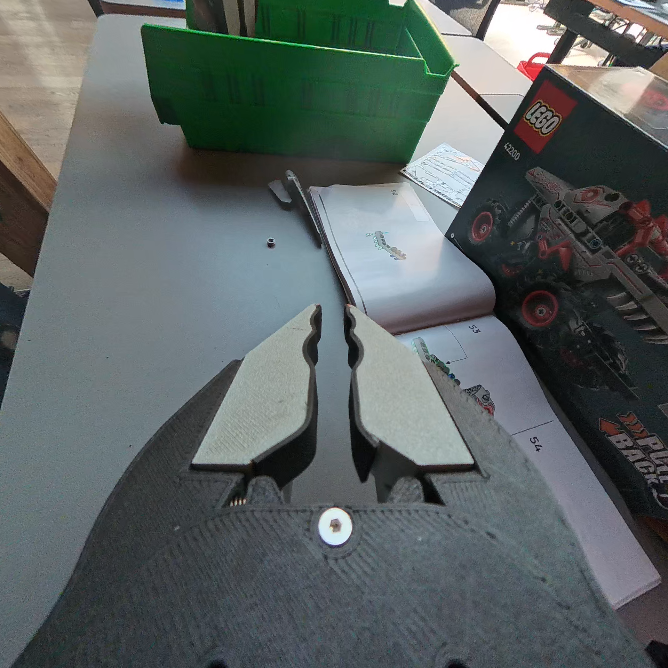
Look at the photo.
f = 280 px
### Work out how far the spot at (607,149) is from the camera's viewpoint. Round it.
6 inches

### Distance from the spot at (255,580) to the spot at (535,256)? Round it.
10 inches

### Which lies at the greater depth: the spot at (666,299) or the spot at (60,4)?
The spot at (60,4)

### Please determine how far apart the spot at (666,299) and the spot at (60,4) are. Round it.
169 inches

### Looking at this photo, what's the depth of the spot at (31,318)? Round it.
8 inches

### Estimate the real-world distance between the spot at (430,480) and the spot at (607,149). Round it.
8 inches

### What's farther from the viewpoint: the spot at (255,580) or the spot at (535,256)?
The spot at (535,256)

